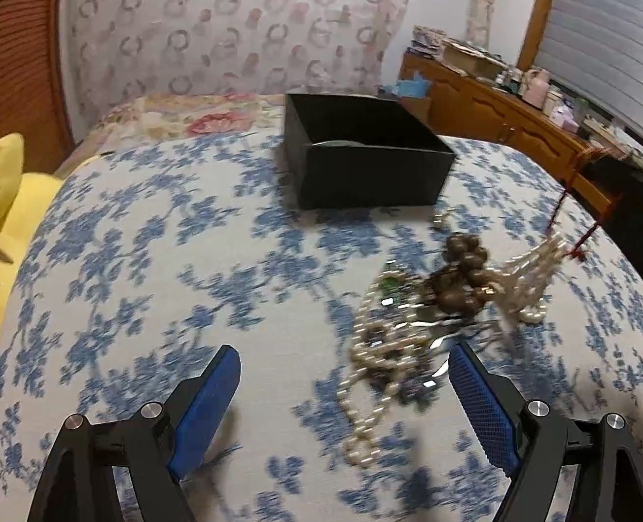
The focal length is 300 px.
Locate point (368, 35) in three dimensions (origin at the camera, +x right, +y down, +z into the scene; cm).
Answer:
(29.0, -158.4, 168.2)

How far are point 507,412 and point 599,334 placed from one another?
0.728 ft

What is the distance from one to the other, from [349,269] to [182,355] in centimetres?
11.7

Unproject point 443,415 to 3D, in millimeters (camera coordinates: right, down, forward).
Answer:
(63, 81, 135)

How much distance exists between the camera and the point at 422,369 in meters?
0.15

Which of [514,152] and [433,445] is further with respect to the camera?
[514,152]

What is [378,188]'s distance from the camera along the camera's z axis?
9.18 inches

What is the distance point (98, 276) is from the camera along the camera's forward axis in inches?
6.71

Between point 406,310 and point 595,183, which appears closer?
point 406,310

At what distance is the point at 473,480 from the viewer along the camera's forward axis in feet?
0.36

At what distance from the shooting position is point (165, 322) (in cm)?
15.7

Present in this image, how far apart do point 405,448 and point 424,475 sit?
0.70 inches

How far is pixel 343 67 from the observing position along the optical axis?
1842mm

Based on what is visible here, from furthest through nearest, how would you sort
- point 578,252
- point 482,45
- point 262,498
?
point 482,45 > point 578,252 > point 262,498

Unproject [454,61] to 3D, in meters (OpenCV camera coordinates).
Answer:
(0.804, -1.260, 1.465)

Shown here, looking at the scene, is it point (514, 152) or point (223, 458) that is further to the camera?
point (514, 152)

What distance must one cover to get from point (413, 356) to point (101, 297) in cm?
19.3

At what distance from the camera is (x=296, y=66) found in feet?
5.80

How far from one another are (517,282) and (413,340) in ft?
0.30

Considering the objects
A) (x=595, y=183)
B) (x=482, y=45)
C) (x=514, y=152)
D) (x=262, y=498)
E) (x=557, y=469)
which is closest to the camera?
(x=557, y=469)

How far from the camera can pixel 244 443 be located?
0.12 m

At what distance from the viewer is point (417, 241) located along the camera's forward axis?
0.23 metres

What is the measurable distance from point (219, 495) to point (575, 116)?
190.4 centimetres
